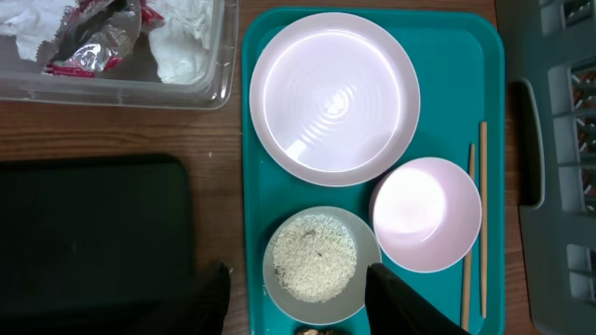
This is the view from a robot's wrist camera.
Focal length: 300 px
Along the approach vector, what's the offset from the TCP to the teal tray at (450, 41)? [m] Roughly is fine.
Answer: 0.32 meters
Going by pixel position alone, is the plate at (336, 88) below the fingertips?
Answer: no
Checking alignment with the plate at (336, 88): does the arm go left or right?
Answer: right
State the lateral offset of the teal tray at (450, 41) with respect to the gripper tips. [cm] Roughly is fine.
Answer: right by 18 centimeters
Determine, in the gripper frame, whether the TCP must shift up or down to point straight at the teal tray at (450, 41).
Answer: up
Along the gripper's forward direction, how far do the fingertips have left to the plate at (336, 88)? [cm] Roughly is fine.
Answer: 27 centimeters
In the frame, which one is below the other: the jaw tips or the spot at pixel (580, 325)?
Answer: the spot at pixel (580, 325)
